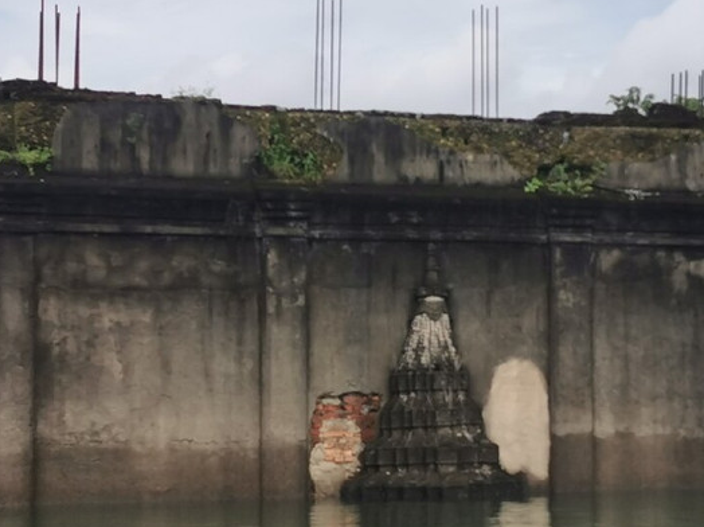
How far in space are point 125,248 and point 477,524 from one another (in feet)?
15.5

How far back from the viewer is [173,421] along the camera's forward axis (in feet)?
58.3

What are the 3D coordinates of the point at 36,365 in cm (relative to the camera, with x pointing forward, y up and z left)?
(1738, -100, 311)

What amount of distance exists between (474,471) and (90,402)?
4029 millimetres

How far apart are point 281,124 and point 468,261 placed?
2.47 m

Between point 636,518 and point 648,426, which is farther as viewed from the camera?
point 648,426

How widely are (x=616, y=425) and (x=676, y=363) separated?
3.31 ft

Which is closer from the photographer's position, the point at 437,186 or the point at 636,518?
the point at 636,518

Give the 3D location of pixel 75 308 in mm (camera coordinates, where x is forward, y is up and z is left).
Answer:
(17545, -448, 2748)

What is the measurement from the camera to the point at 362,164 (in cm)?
1885

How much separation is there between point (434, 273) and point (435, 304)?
1.10ft

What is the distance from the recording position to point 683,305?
19.6 meters

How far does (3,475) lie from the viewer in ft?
55.6

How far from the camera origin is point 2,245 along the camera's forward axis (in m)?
17.3

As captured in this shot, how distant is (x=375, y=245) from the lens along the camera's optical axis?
18631 mm

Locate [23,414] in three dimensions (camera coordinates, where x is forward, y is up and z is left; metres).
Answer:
(17.15, -1.47, 3.20)

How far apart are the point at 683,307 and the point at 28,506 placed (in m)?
7.53

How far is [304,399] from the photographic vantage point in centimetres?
1808

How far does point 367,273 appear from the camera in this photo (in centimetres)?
1859

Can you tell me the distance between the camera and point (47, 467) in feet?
56.7
